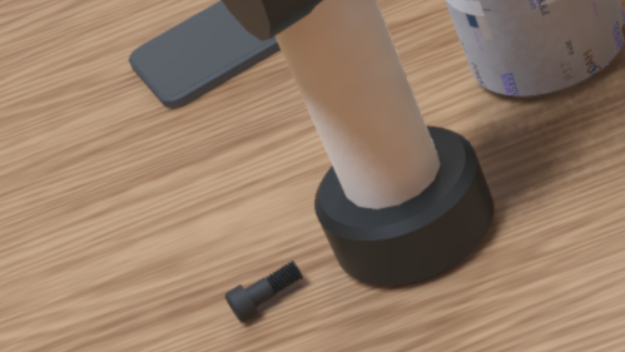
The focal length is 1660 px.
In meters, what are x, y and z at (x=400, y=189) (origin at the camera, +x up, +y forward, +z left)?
(-0.006, 0.705, -0.037)

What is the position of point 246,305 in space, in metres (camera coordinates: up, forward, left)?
(-0.057, 0.732, 0.029)

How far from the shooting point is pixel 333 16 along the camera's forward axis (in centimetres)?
65.3

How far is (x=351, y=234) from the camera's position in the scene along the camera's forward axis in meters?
0.71

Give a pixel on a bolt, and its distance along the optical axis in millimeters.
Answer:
(261, 291), 736 millimeters

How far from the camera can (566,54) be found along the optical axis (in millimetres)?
770

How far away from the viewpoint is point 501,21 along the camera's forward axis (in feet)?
2.50

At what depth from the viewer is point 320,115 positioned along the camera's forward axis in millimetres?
688

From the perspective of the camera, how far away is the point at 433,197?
2.311 feet

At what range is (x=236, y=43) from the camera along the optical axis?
91.3cm

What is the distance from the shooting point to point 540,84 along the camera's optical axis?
0.78 metres
